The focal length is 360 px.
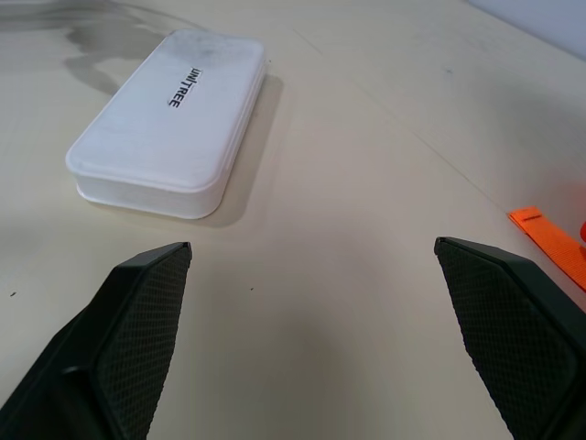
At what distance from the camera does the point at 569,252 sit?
0.732ft

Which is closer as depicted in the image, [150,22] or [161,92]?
[161,92]

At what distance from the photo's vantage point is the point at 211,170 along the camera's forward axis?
0.18 metres

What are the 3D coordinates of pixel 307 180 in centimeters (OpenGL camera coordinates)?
(1.2, 2.5, -22.8)

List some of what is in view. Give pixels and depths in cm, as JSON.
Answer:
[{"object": "white box", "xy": [171, 104], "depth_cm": 20.7}]

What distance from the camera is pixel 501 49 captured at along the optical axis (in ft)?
1.43

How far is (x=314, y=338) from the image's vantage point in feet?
0.52

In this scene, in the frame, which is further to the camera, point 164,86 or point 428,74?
point 428,74

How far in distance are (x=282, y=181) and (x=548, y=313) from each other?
0.569 ft

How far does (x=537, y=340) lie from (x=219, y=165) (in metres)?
0.15

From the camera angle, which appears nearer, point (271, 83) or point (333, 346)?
point (333, 346)

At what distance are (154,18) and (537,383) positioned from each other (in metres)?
0.39

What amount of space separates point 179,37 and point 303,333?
0.732 ft

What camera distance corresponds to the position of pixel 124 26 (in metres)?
0.32

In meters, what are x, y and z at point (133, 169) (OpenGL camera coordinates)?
(-0.074, 0.024, -0.172)

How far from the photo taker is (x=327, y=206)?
0.705ft

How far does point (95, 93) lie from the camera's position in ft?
0.82

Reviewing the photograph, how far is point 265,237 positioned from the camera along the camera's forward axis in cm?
19.4
